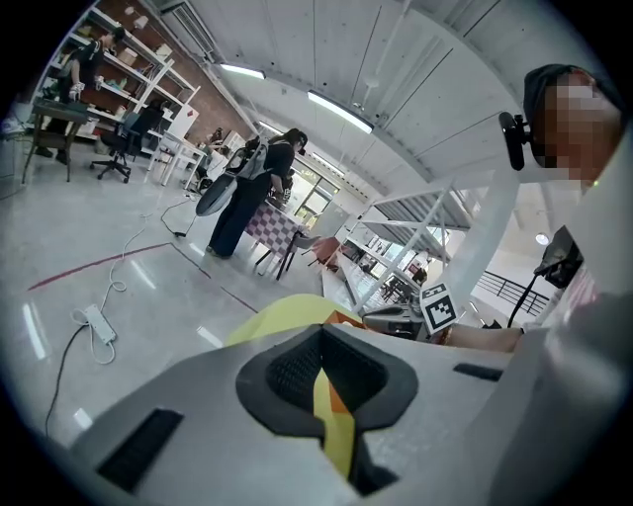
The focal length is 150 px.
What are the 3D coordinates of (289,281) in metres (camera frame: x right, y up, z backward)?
(-0.393, -0.464, -2.116)

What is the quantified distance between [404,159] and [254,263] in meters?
3.014

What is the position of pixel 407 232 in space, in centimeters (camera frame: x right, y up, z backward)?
(105.5, 18.9, -157.6)

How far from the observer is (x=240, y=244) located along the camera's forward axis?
208.6 cm

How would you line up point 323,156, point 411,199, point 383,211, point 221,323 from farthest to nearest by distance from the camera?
point 323,156, point 383,211, point 411,199, point 221,323

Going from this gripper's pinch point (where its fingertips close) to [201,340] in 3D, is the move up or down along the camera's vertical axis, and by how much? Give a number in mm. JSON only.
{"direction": "down", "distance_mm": 506}

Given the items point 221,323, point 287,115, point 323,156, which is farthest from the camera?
point 323,156

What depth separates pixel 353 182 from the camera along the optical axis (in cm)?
460.5

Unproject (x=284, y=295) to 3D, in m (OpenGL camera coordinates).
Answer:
(-0.382, -0.558, -1.716)

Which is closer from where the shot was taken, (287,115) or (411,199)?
(411,199)

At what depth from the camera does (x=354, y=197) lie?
4.794 metres

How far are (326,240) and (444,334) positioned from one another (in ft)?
9.870

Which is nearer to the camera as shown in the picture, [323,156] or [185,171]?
[185,171]

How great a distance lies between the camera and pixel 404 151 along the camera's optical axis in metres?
2.221

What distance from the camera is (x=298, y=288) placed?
2.106 metres

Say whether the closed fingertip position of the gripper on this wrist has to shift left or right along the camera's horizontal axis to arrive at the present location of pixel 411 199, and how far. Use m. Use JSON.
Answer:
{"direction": "right", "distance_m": 1.198}

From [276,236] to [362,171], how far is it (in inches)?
149.52

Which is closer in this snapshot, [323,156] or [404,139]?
[404,139]

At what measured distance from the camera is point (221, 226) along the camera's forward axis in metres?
1.423

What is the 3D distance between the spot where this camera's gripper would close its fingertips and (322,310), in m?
0.407

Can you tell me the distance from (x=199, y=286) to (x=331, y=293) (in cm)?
178.5

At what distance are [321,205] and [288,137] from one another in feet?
11.820

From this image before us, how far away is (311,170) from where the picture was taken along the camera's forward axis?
15.236 feet

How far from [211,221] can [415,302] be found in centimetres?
258.3

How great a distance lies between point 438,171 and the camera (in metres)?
2.096

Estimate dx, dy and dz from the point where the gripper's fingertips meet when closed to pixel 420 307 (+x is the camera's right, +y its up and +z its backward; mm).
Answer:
(186, -56, -127)

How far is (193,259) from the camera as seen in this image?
1.189 meters
